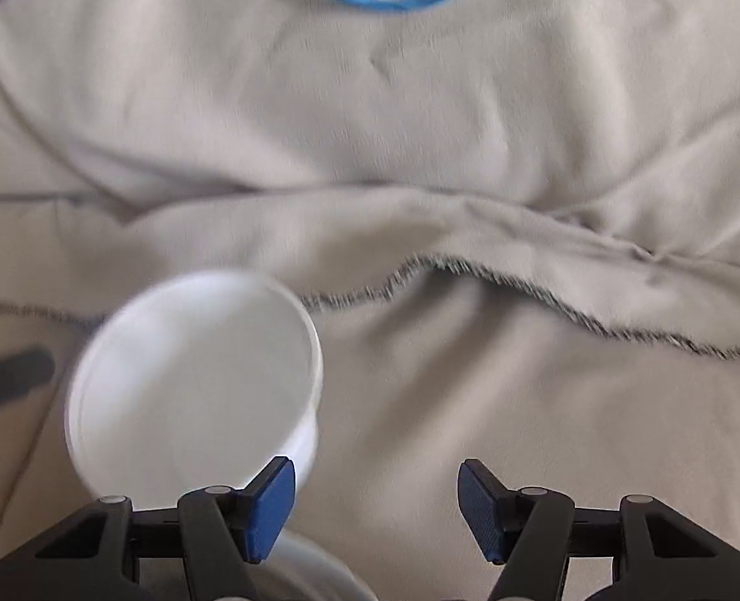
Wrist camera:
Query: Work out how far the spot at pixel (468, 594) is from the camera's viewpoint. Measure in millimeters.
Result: Roughly 218 mm from the viewpoint.
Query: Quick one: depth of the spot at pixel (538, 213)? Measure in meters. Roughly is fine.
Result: It's roughly 0.37 m from the lens.
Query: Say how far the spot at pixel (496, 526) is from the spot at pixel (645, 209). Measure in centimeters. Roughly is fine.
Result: Close to 33 cm.
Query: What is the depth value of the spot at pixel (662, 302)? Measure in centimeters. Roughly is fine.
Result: It's roughly 33 cm from the lens.
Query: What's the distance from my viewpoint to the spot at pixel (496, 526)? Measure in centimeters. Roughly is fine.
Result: Close to 10 cm.
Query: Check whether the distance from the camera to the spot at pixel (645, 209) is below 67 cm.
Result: yep
